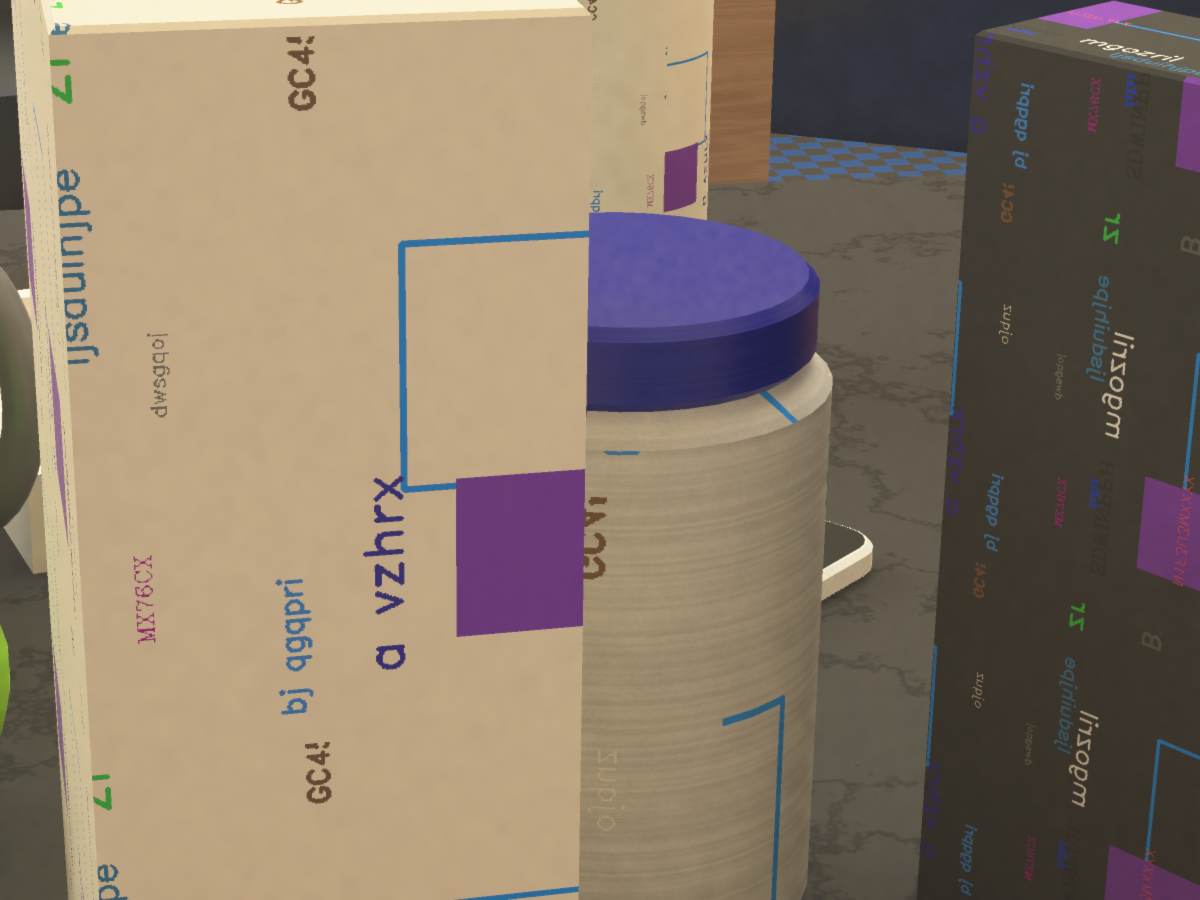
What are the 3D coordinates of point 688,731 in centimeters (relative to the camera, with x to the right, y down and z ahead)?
(1.5, 4.9, 47.7)

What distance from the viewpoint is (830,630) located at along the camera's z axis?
0.641 metres

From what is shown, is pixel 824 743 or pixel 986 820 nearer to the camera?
pixel 986 820

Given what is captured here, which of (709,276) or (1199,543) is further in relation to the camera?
(709,276)

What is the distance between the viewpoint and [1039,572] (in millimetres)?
475

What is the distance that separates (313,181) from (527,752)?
81 millimetres

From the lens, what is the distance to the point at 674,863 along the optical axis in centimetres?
48.6

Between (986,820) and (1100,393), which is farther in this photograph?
(986,820)

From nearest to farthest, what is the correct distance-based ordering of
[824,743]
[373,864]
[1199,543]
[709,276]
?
[373,864] → [1199,543] → [709,276] → [824,743]

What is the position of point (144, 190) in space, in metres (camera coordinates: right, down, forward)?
(-0.052, -0.029, 0.310)

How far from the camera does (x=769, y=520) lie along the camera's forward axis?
47.1 centimetres

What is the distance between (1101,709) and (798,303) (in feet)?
0.287

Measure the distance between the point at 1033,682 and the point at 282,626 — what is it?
7.43 inches

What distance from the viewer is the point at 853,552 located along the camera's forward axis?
0.664 m

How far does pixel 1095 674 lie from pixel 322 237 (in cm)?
20.4

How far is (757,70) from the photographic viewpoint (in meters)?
1.833

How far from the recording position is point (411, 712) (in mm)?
342

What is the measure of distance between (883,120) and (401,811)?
360.0 cm

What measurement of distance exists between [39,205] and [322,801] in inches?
3.83

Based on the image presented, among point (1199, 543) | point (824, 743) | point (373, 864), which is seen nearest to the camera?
point (373, 864)

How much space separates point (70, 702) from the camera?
16.03 inches

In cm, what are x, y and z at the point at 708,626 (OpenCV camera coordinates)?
(1.9, 3.0, 47.1)

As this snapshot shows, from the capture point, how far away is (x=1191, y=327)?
438 millimetres
